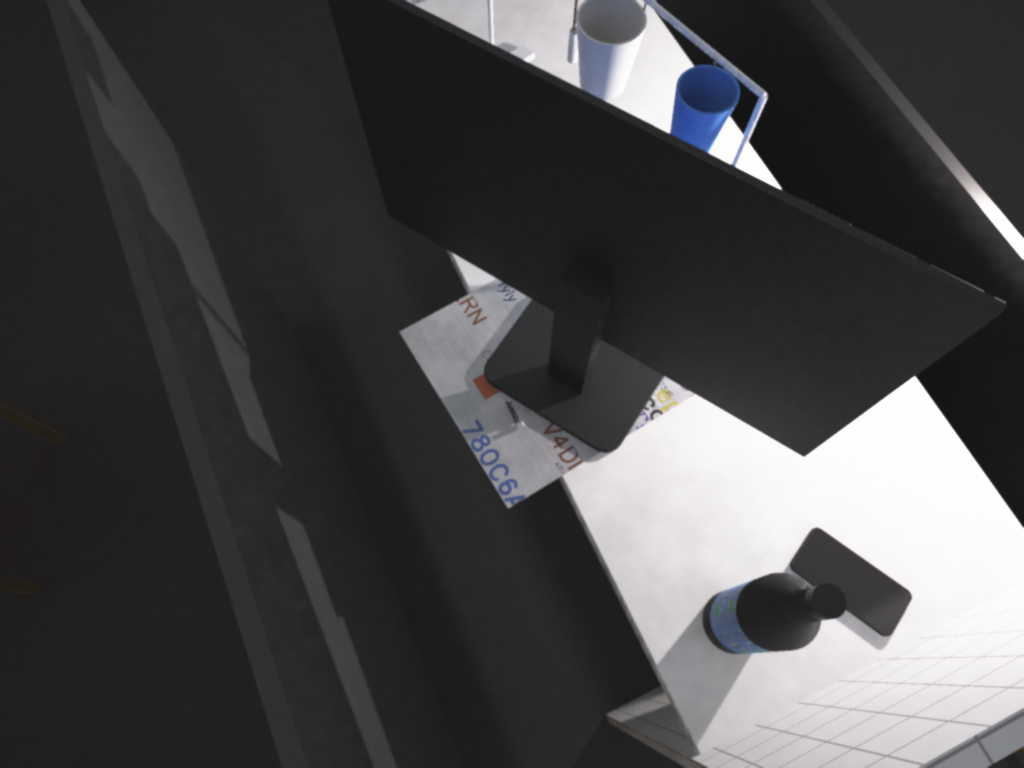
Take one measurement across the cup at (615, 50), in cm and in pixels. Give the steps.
Real size ~ 6.6 cm
Opposite edges: (578, 50), (636, 50)
Size in pixels = 636 - 578 = 58 px
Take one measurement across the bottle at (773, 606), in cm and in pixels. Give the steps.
Real size ~ 7.5 cm
Opposite edges: (771, 573), (777, 651)
Size in pixels = sqrt((777 - 771)**2 + (651 - 573)**2) = 78 px
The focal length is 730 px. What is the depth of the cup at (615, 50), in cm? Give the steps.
Distance from the camera = focal length * real size / size in pixels = 730 * 6.6 / 58 = 83.1 cm
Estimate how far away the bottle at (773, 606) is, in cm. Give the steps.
Distance from the camera = focal length * real size / size in pixels = 730 * 7.5 / 78 = 70.2 cm
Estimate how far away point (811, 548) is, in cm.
93.6
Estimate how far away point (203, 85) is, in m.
2.36
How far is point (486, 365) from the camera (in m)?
1.03
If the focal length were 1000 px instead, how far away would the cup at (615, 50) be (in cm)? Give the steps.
Distance from the camera = focal length * real size / size in pixels = 1000 * 6.6 / 58 = 113.8 cm
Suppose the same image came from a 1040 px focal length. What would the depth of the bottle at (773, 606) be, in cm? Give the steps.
Distance from the camera = focal length * real size / size in pixels = 1040 * 7.5 / 78 = 100.0 cm
